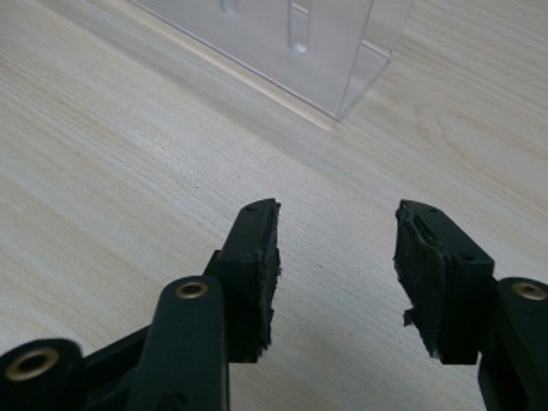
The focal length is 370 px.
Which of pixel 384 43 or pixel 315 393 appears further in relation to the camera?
pixel 384 43

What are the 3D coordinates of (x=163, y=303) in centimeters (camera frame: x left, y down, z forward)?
(1.9, 1.7, 6.7)

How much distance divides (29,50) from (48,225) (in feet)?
0.337

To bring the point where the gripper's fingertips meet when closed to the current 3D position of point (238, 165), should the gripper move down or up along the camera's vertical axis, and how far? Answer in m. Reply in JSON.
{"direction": "up", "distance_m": 0.025}

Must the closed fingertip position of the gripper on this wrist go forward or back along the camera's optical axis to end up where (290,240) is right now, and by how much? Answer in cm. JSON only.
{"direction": "forward", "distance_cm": 4.5}

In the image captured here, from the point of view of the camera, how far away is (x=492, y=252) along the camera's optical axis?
0.160 metres

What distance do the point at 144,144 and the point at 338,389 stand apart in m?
0.132

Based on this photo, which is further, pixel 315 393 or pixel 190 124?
pixel 190 124

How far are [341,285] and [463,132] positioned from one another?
11.2 cm

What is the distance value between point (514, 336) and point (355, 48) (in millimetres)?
127

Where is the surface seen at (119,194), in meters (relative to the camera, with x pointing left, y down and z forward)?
(0.065, -0.005, 0.162)

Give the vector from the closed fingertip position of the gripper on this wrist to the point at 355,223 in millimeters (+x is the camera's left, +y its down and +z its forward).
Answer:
(-18, 2, 51)

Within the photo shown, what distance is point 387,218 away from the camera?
16.5cm

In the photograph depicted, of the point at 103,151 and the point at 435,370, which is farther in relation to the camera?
the point at 103,151

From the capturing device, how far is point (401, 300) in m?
0.147

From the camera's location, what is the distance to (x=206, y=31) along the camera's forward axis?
20.2cm

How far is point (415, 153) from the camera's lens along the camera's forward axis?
0.184 m

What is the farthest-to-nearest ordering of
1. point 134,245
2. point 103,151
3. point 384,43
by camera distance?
1. point 384,43
2. point 103,151
3. point 134,245

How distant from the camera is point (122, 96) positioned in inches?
7.37

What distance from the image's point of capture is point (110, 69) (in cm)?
19.5

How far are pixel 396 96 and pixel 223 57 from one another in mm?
98

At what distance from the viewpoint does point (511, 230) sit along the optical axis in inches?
6.54

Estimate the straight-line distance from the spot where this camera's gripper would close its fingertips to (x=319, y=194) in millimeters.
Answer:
59

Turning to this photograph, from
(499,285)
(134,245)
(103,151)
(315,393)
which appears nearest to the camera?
(499,285)

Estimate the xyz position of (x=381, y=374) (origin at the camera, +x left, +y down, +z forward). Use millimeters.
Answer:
(-39, 62, 134)

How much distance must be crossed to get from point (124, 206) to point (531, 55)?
261 millimetres

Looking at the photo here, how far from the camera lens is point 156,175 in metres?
0.167
